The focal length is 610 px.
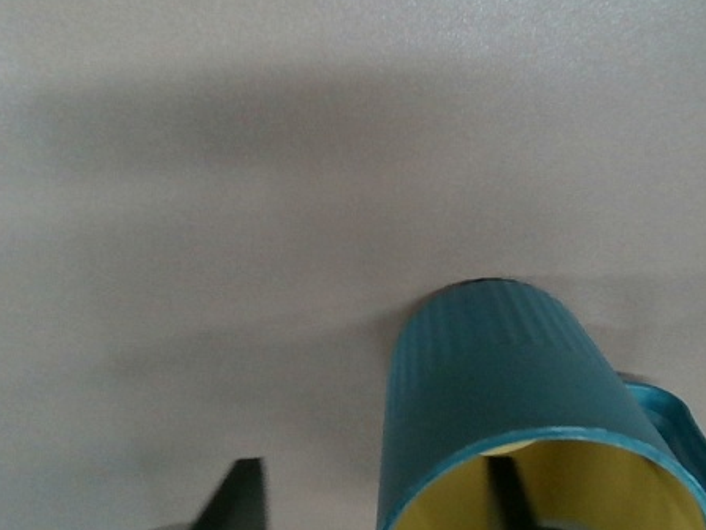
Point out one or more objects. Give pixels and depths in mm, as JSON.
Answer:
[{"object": "cup", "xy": [498, 355], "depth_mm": 154}]

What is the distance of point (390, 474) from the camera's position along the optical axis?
0.14 metres

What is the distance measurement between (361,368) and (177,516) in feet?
0.33

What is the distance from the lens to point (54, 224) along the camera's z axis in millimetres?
213

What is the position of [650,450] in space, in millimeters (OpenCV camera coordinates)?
(62, 39, 122)

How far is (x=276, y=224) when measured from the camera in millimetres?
206

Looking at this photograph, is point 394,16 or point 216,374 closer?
point 394,16

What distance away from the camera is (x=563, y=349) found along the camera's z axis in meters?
0.16

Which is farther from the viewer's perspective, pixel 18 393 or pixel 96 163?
pixel 18 393

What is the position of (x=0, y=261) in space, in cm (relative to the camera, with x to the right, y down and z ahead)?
(-11.9, -0.1, 21.8)

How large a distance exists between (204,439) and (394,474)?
0.398 feet

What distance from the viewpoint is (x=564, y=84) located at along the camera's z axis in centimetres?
18.4

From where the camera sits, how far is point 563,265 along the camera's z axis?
0.20 m

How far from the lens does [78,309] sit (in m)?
0.22

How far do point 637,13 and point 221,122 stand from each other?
0.434 ft

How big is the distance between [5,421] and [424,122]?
19.0cm

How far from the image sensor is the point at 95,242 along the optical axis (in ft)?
0.70
